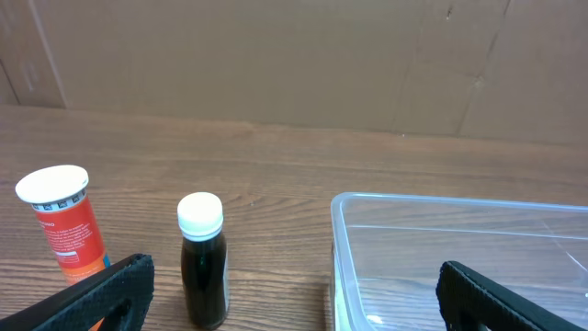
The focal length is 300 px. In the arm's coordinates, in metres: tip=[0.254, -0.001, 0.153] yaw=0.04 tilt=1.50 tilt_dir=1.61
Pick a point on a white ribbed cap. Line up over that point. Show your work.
White ribbed cap: at (200, 205)
Where the gripper would land: below the picture
Error right in the picture ≈ -0.058 m
Error up in the picture ≈ 0.093 m
Picture right, in the arm's axes = (cos(yaw), sin(yaw)) = (cos(0.04), sin(0.04)) = (0.999, 0.040)
Picture up, in the arm's axes = (-sin(yaw), cos(yaw)) = (-0.040, 0.999)
Move = error right * picture right + error up * picture up = -0.058 * (0.999, 0.040) + 0.093 * (-0.040, 0.999) = (-0.062, 0.091) m
Target = tip + move = (0.254, -0.001) + (-0.062, 0.091) = (0.192, 0.090) m
Distance to move = sqrt((-0.062)^2 + 0.091^2) = 0.110 m
Lined up before the move (within 0.02 m)? 0.110 >= 0.02, so no
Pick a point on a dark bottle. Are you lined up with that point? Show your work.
Dark bottle: at (205, 266)
Where the gripper would land: below the picture
Error right in the picture ≈ -0.053 m
Error up in the picture ≈ 0.074 m
Picture right, in the arm's axes = (cos(yaw), sin(yaw)) = (cos(0.04), sin(0.04)) = (0.999, 0.040)
Picture up, in the arm's axes = (-sin(yaw), cos(yaw)) = (-0.040, 0.999)
Move = error right * picture right + error up * picture up = -0.053 * (0.999, 0.040) + 0.074 * (-0.040, 0.999) = (-0.056, 0.072) m
Target = tip + move = (0.254, -0.001) + (-0.056, 0.072) = (0.198, 0.071) m
Distance to move = sqrt((-0.056)^2 + 0.072^2) = 0.091 m
Lined up (within 0.02 m)? 0.091 >= 0.02, so no
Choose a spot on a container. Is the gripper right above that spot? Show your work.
Container: at (519, 240)
Where the gripper would land: below the picture
Error right in the picture ≈ 0.221 m
Error up in the picture ≈ 0.140 m
Picture right, in the arm's axes = (cos(yaw), sin(yaw)) = (cos(0.04), sin(0.04)) = (0.999, 0.040)
Picture up, in the arm's axes = (-sin(yaw), cos(yaw)) = (-0.040, 0.999)
Move = error right * picture right + error up * picture up = 0.221 * (0.999, 0.040) + 0.140 * (-0.040, 0.999) = (0.215, 0.149) m
Target = tip + move = (0.254, -0.001) + (0.215, 0.149) = (0.469, 0.148) m
Distance to move = sqrt(0.215^2 + 0.149^2) = 0.262 m
Lined up (within 0.02 m)? 0.262 >= 0.02, so no
